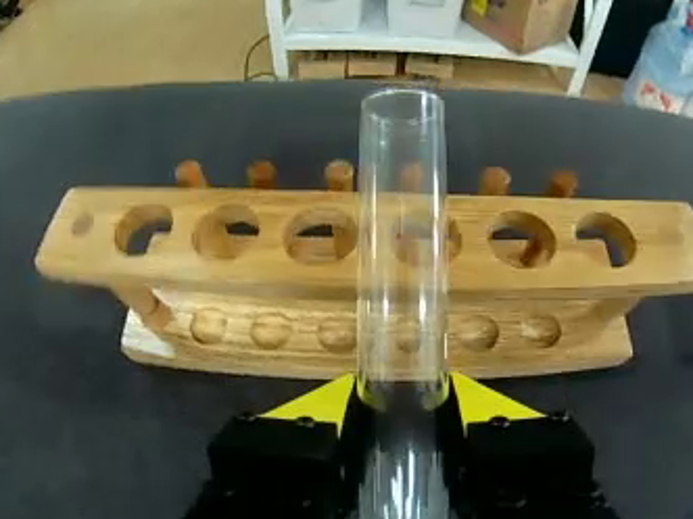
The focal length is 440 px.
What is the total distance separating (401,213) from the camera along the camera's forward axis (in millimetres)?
101

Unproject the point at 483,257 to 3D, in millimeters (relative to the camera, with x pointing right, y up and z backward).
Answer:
(39, 0, -123)

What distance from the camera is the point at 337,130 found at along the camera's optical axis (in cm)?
27.8

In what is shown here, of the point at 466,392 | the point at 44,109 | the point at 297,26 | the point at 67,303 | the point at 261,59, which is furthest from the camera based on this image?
the point at 261,59

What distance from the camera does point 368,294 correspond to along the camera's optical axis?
10.1 cm

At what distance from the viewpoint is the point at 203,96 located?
0.304 m

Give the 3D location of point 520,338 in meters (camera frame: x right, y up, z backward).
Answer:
(0.075, -0.036, -0.182)

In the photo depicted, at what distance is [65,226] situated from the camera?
5.49 inches

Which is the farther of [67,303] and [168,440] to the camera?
[67,303]

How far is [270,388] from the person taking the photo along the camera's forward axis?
0.631 ft

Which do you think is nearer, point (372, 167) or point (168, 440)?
point (372, 167)

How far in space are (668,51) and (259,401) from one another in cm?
163.7

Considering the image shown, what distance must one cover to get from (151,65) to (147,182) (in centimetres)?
183.1

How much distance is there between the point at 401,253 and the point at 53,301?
0.224m

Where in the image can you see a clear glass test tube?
[399, 361]

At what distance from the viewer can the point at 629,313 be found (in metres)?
0.197

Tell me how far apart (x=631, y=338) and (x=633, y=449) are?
59 mm

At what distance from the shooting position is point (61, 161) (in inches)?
11.00

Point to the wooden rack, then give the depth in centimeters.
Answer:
[270, 280], 12.4 centimeters
